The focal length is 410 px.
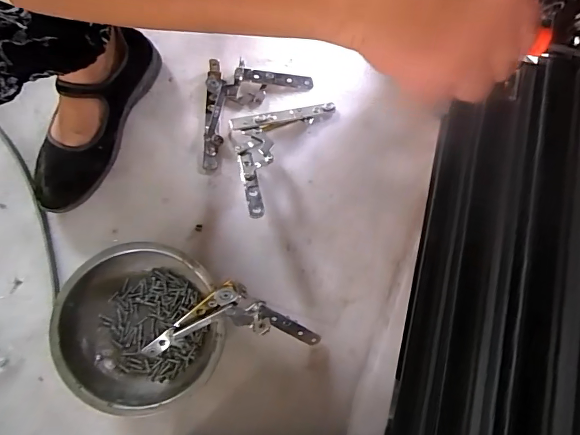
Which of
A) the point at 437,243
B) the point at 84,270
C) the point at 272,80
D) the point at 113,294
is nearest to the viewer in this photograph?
the point at 437,243

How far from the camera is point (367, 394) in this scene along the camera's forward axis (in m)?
0.50

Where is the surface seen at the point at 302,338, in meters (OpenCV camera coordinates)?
(0.015, 0.146, 0.489)

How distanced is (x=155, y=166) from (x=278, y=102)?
190mm

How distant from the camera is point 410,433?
1.209 ft

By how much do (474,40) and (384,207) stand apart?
340mm

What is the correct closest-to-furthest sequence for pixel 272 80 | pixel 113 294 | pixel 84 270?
pixel 84 270 → pixel 113 294 → pixel 272 80

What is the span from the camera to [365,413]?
0.49 metres

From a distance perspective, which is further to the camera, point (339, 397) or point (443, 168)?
point (339, 397)

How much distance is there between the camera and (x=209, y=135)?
545mm

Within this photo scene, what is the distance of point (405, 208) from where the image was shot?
54.1 cm

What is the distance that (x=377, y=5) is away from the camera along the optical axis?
22.9 cm

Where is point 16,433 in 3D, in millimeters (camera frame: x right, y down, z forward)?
(-316, 250, 470)

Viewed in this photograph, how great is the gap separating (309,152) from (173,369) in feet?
1.05

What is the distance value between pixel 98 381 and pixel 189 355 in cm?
10.5

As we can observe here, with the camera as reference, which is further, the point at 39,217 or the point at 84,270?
the point at 39,217

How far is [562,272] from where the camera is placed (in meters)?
0.25

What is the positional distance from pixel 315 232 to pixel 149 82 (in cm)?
30.2

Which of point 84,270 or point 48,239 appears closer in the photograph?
point 84,270

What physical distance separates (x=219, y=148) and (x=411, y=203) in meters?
0.27

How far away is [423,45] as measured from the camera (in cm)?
21.9

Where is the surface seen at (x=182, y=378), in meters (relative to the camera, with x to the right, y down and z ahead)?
(-0.125, 0.187, 0.473)

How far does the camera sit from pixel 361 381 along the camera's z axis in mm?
501
